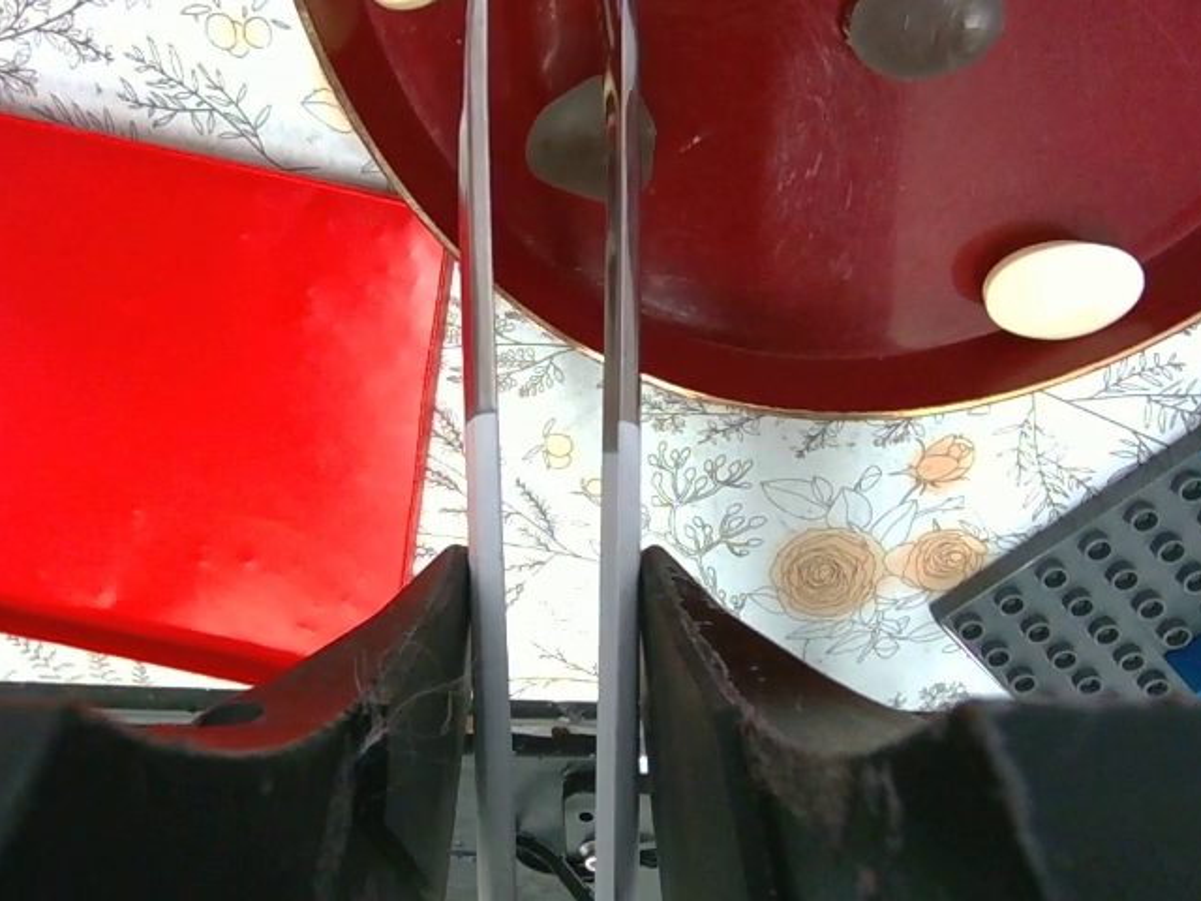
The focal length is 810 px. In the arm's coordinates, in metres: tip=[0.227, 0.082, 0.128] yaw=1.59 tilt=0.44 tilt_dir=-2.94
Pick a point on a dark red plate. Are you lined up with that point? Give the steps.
Dark red plate: at (1140, 130)
Going straight down, the gripper lands at: (592, 350)
Error right in the image ≈ 0.148 m
Error up in the image ≈ 0.066 m
Image right, in the arm's axes = (cos(yaw), sin(yaw)) = (cos(1.59), sin(1.59)) = (-0.019, 1.000)
Image up, in the arm's axes = (-sin(yaw), cos(yaw)) = (-1.000, -0.019)
Move = error right * image right + error up * image up = 0.148 * (-0.019, 1.000) + 0.066 * (-1.000, -0.019) = (-0.069, 0.147) m
Goal = tip + move = (0.227, 0.082) + (-0.069, 0.147) = (0.158, 0.229) m
Length of the move = sqrt((-0.069)^2 + 0.147^2) = 0.162 m
Lined up (within 0.02 m)? 0.162 >= 0.02, so no
